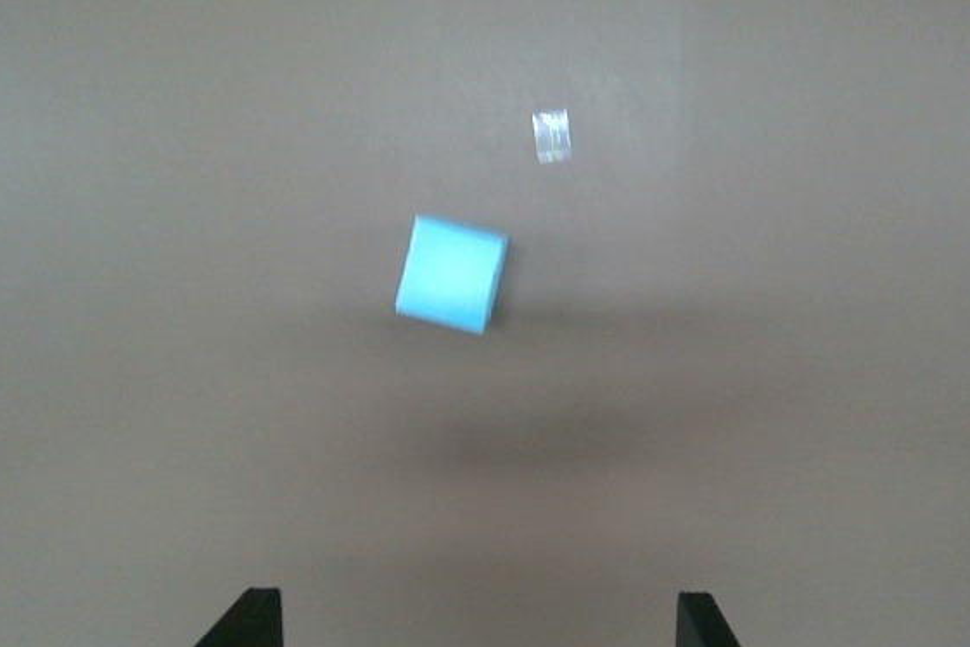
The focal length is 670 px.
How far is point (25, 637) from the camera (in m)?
0.58
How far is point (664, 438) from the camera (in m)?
0.51
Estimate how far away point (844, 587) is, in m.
0.54
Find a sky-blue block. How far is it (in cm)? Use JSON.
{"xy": [455, 258], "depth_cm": 44.2}
